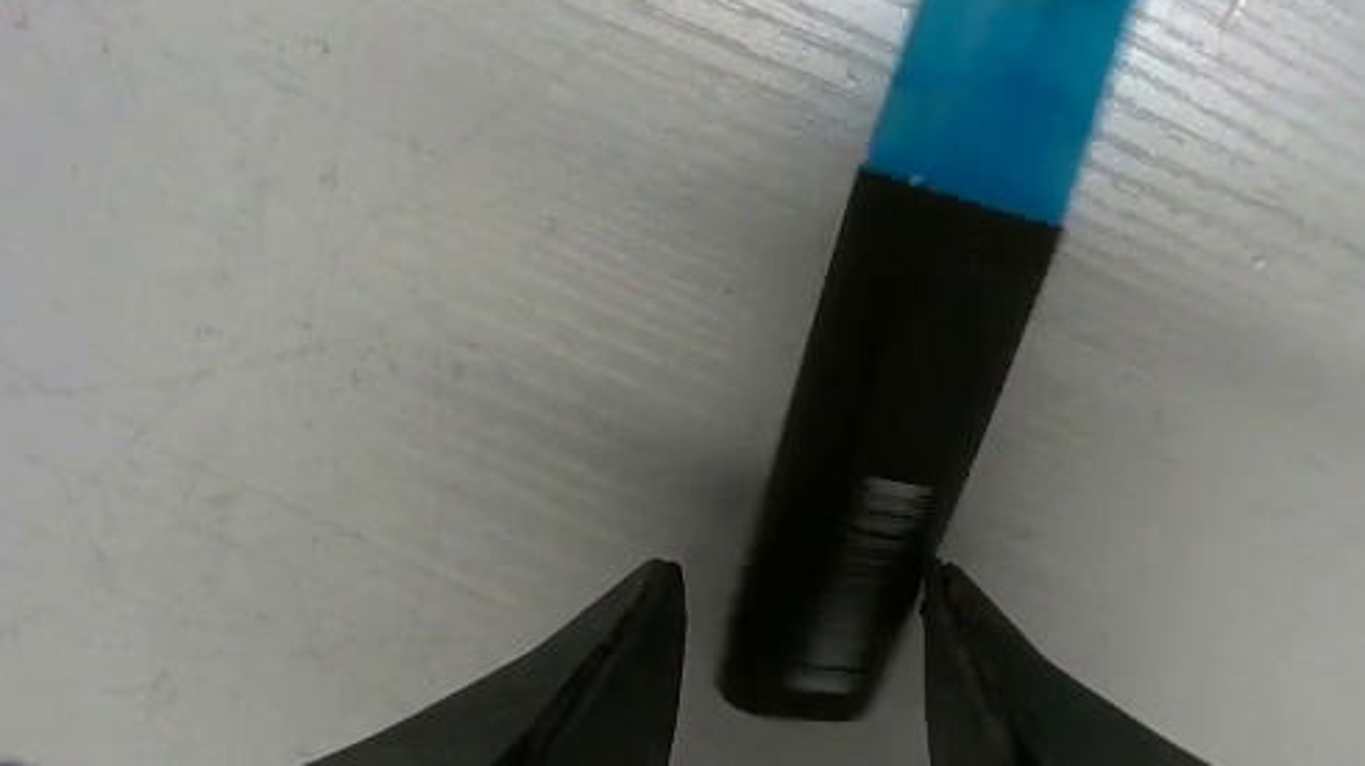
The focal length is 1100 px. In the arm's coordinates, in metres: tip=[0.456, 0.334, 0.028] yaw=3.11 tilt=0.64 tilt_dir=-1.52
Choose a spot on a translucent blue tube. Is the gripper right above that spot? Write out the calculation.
Translucent blue tube: pixel (987, 121)
Going straight down, the gripper lands at: (801, 591)
Offset right in the picture ≈ 0.022 m
Offset up in the picture ≈ 0.061 m
Picture right, in the arm's axes = (cos(yaw), sin(yaw)) = (cos(3.11), sin(3.11)) = (-1.000, 0.032)
Picture up, in the arm's axes = (-sin(yaw), cos(yaw)) = (-0.032, -1.000)
Move = offset right × picture right + offset up × picture up = 0.022 × (-1.000, 0.032) + 0.061 × (-0.032, -1.000) = (-0.024, -0.060) m
Target = tip + move = (0.456, 0.334) + (-0.024, -0.060) = (0.432, 0.274) m
Distance to move = √((-0.024)² + (-0.060)²) = 0.065 m
Lined up (within 0.02 m)? 0.065 ≥ 0.02, so no
